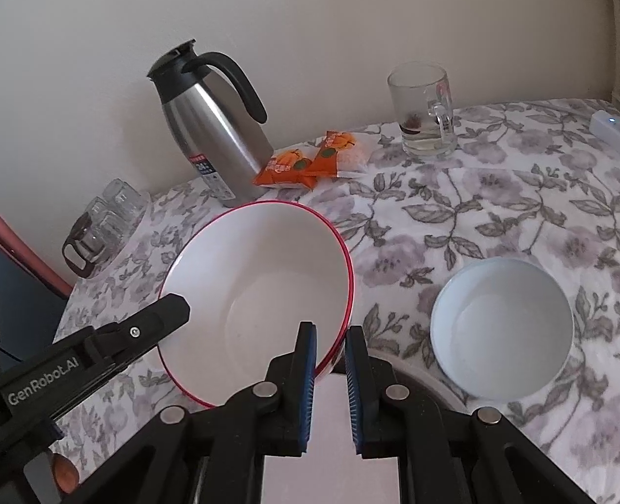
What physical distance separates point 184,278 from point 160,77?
333 millimetres

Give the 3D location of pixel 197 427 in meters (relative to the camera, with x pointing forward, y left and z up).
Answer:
(0.069, 0.032, -0.048)

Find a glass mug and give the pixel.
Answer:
[424, 113]

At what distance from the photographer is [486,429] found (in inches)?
2.28

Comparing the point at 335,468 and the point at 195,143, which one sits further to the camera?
the point at 195,143

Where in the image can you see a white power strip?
[616, 133]

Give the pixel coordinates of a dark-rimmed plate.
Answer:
(424, 386)

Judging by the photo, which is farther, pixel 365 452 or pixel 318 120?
pixel 318 120

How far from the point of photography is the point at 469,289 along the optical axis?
221mm

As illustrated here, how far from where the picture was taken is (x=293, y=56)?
43.2 centimetres

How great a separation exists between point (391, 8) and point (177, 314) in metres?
0.49

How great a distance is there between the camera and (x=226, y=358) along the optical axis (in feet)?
0.56

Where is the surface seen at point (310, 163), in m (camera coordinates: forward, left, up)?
(0.427, 0.000, 0.129)

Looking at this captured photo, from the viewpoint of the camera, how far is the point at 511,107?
380 millimetres

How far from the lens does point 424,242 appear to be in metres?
0.31

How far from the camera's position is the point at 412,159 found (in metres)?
0.39

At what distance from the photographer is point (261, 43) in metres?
0.41

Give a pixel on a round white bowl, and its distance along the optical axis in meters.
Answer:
(500, 327), 0.205 meters

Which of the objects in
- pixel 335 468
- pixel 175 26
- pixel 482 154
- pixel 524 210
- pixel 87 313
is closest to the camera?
pixel 335 468

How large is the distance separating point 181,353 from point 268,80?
1.568 ft

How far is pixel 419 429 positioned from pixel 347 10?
0.51 metres
